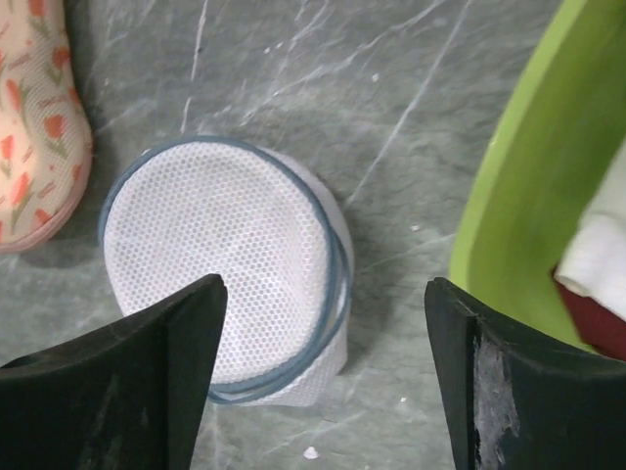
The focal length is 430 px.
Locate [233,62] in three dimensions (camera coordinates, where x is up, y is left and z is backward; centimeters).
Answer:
(13.9, 6.4, -34.5)

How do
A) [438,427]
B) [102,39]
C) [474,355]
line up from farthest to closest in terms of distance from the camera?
[102,39] > [438,427] > [474,355]

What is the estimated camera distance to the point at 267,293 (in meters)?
0.27

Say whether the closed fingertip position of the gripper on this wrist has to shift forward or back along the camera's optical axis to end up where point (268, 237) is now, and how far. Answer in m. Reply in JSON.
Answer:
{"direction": "forward", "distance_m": 0.114}

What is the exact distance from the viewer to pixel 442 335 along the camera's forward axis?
4.81 inches

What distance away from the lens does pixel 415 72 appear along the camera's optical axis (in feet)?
0.92

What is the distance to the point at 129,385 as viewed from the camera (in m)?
0.09

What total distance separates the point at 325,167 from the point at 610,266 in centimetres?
18.8

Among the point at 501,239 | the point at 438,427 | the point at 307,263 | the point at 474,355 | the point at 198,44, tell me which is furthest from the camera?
the point at 198,44

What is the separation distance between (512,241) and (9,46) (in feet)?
1.47

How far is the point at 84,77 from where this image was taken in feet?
1.37

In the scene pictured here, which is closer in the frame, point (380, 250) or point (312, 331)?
point (312, 331)

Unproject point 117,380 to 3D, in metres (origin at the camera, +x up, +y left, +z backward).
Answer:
(-0.027, 0.036, -0.081)

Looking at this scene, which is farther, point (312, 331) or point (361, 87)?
point (361, 87)

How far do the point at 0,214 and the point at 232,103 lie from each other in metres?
0.23

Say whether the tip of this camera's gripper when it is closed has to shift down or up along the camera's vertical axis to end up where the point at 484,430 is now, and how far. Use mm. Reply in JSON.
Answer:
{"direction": "down", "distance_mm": 23}

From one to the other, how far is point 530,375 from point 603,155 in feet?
0.72

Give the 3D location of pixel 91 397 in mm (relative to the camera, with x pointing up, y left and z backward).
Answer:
(-27, 37, -73)

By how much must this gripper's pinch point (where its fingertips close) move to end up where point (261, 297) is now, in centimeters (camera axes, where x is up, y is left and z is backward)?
(-2.1, 3.7, -12.4)

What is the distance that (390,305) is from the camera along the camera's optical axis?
0.942 feet

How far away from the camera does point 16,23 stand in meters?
0.39

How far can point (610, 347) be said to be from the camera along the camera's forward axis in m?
0.20

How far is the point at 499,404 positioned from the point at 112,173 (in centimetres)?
39.9

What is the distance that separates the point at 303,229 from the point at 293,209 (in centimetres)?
1.3

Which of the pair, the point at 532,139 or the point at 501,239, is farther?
the point at 501,239

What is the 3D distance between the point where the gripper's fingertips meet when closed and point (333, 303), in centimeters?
10.0

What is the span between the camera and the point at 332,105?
30.7 centimetres
